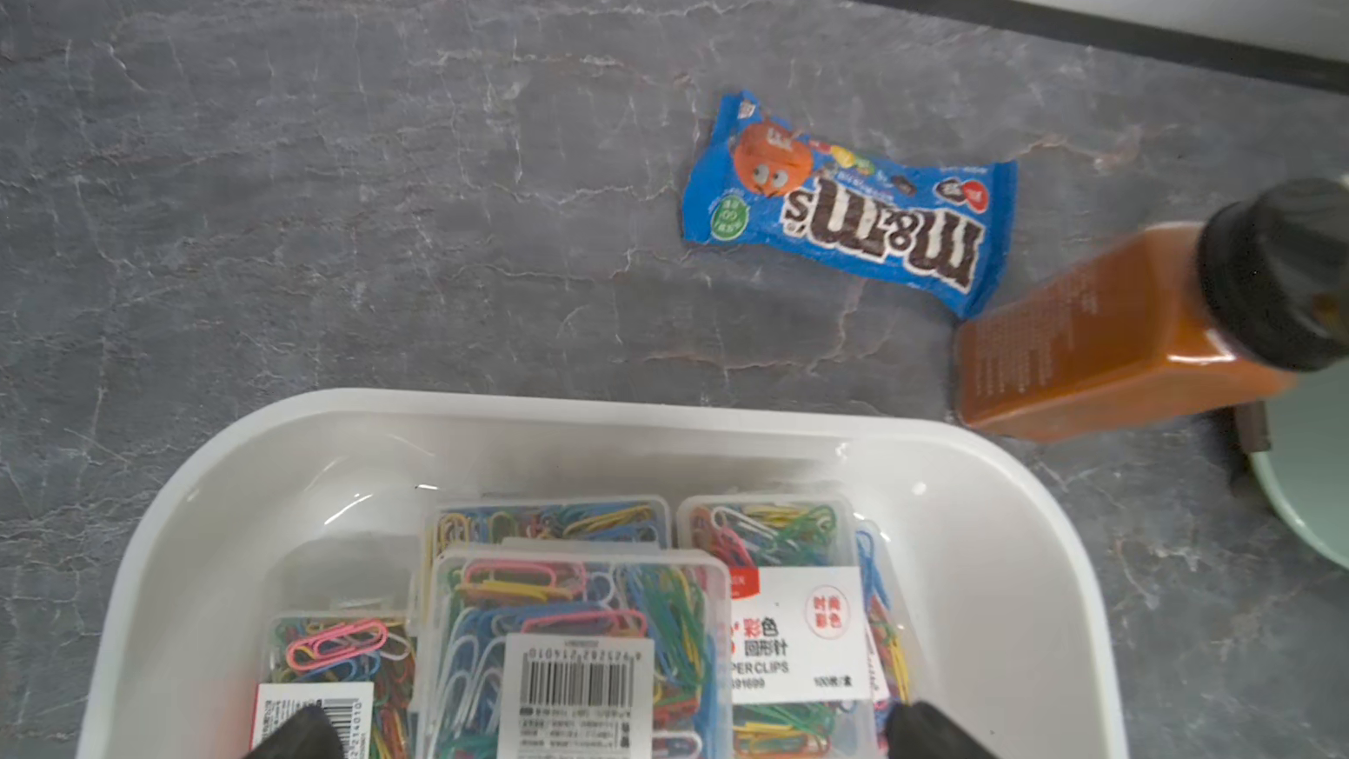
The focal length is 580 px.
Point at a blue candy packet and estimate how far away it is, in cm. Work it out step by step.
Location: (908, 225)
Endpoints: (696, 164), (1008, 245)
Size in the image = sqrt((1008 - 696)^2 + (245 - 164)^2) = 322 px
Actual size: about 13.0 cm
Distance = focal length * actual size / size in the image = 580 * 13.0 / 322 = 23.4 cm
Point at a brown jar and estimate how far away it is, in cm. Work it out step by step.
Location: (1186, 322)
Endpoints: (1148, 228), (1207, 409)
Size in the image = sqrt((1207 - 1148)^2 + (409 - 228)^2) = 190 px
Actual size: about 5.3 cm
Distance = focal length * actual size / size in the image = 580 * 5.3 / 190 = 16.2 cm
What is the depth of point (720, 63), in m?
0.257
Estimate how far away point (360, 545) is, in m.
0.194
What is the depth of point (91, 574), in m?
0.189
